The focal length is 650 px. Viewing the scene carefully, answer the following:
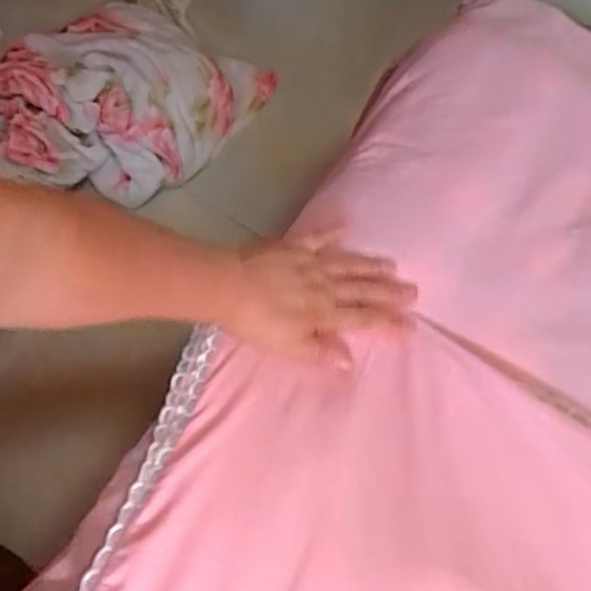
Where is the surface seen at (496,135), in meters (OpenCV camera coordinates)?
(0.197, -0.166, 0.683)

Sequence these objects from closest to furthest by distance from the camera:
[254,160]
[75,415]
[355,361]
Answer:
1. [355,361]
2. [75,415]
3. [254,160]

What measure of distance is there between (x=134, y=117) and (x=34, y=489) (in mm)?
626

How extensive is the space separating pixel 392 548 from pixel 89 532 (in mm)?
202

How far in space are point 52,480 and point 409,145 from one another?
725 millimetres

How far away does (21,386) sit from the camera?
3.220 ft

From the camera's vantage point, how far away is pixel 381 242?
591 millimetres

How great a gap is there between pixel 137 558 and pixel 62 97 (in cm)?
88.8

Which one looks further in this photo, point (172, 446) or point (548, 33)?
point (548, 33)

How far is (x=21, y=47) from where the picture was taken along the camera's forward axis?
1.109 m

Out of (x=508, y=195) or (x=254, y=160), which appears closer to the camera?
(x=508, y=195)

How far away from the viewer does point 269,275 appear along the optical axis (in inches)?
19.95

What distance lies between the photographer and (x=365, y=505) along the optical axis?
481 mm

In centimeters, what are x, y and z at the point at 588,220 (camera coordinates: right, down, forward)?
(26.5, -7.6, 66.3)

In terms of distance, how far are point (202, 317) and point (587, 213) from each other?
0.399 meters

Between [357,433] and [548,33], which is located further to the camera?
[548,33]

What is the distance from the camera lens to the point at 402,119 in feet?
2.177

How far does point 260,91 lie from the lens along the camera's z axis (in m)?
1.306

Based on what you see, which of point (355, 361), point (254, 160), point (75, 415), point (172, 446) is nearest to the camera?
point (172, 446)

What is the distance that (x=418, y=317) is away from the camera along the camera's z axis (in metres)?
0.572

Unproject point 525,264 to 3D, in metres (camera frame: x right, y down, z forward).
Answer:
(0.197, -0.033, 0.625)

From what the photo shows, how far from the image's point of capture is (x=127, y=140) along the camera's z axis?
1090 mm

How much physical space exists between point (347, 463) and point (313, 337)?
9.5cm
